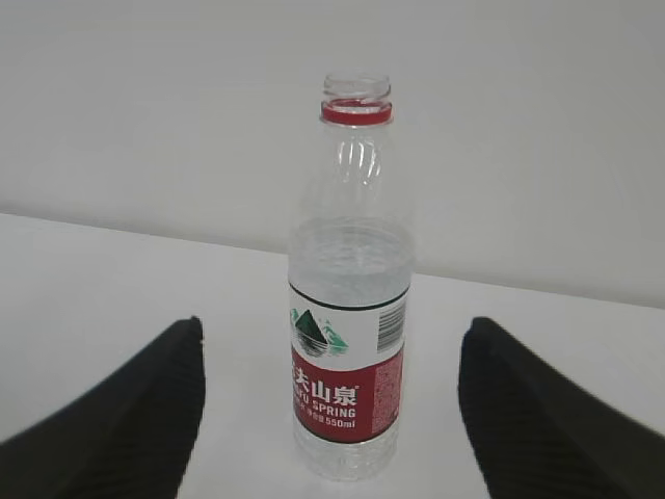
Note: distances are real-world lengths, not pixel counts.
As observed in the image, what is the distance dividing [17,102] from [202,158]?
8.40 inches

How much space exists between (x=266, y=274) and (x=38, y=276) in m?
0.21

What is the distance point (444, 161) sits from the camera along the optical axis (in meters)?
0.46

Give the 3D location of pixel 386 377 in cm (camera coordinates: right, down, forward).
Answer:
(2.7, 7.7, 26.7)

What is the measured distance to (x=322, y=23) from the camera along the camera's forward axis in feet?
1.40

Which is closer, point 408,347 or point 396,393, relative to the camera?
point 396,393

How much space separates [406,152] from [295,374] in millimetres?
251

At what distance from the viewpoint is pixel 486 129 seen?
436 mm

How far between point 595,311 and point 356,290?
311mm

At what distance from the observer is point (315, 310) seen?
0.807 ft

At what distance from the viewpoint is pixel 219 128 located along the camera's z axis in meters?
0.50

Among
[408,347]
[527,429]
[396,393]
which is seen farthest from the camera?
[408,347]

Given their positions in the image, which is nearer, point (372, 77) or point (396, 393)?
point (396, 393)

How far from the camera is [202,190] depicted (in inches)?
21.22

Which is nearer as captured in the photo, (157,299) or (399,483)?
(399,483)

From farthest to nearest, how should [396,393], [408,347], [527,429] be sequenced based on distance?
[408,347] → [396,393] → [527,429]

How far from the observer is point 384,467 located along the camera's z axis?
30.6 cm

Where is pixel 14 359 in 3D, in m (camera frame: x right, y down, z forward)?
(-0.240, 0.096, 0.385)

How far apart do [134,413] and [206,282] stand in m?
0.41

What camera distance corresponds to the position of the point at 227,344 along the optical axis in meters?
0.41

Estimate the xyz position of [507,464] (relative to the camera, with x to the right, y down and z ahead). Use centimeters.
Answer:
(3.1, 4.2, 9.2)

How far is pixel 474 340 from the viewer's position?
0.359ft

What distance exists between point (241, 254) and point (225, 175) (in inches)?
3.28
